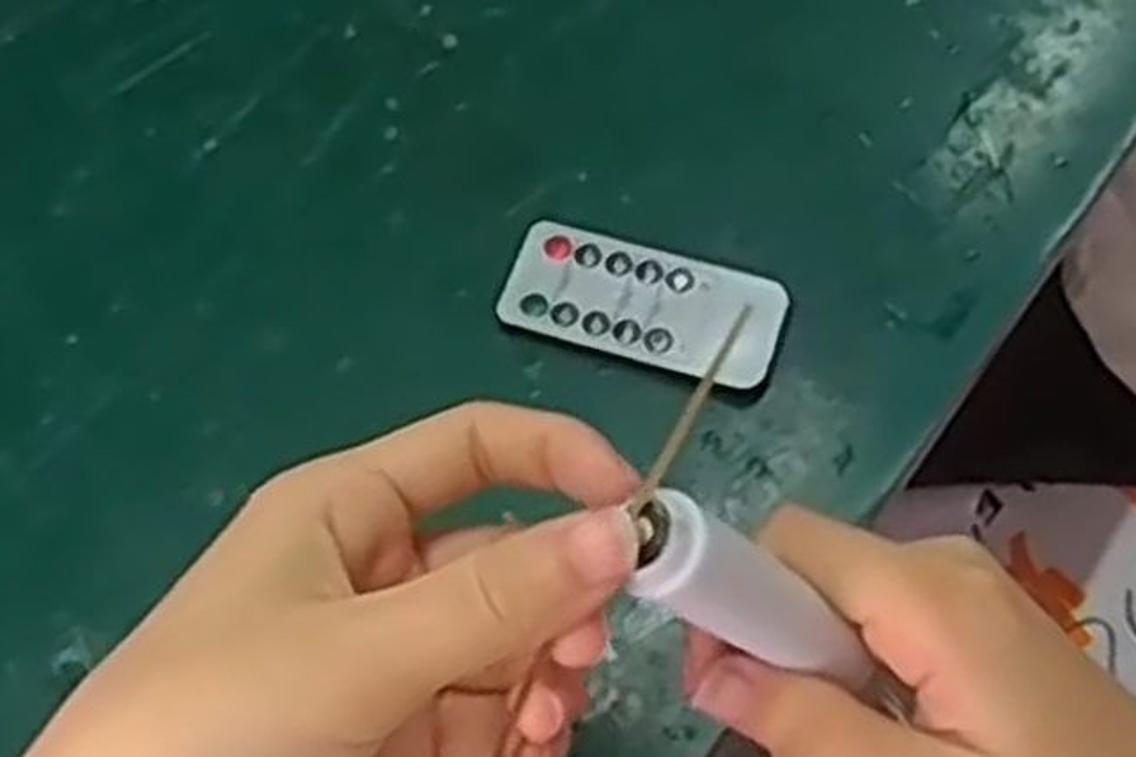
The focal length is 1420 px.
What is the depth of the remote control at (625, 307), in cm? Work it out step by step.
Opposite edges: (510, 269), (779, 345)
Actual size parallel to the image plane ≈ 8.5 cm
Apparent size = √((779 − 510)² + (345 − 269)²) = 280 px
Depth = focal length × actual size / apparent size = 1420 × 8.5 / 280 = 43.1 cm
